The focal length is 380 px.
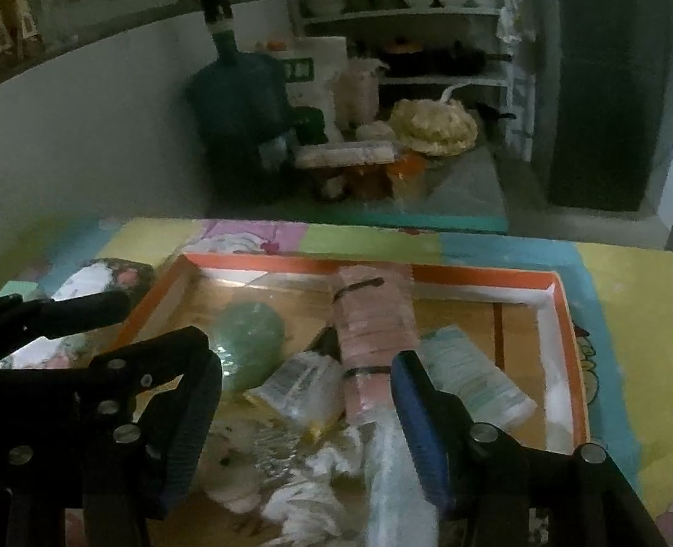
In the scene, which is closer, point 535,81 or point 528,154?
point 535,81

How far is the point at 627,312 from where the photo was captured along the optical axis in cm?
23.4

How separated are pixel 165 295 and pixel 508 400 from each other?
26.1 cm

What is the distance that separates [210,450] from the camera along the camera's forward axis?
0.545 ft

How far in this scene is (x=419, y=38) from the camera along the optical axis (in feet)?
5.51

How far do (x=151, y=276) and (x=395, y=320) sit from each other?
7.72 inches

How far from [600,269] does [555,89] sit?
61.51 inches

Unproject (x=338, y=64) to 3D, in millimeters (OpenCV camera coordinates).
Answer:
(16, -677, 1116)

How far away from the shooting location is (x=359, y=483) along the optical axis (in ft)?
0.55

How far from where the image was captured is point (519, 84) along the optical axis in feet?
5.42

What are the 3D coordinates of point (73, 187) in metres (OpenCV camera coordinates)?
(-0.496, -0.160, 0.587)

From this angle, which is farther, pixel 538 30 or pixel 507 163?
pixel 507 163

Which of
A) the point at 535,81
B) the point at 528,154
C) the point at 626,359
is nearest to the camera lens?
the point at 626,359

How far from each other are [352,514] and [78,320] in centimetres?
17.0

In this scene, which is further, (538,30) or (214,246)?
(538,30)

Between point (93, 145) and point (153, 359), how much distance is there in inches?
27.80

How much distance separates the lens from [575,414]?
16.8cm

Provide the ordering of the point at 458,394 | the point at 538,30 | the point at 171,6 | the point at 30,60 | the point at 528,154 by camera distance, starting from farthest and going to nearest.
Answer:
the point at 528,154, the point at 538,30, the point at 171,6, the point at 30,60, the point at 458,394

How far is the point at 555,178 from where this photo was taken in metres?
1.60

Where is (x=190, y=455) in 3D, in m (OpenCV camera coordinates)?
(-0.035, 0.045, 0.081)

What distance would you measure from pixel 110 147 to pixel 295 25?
1283mm

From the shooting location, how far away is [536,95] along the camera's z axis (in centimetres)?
165.8

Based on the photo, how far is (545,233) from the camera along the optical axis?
5.163 feet
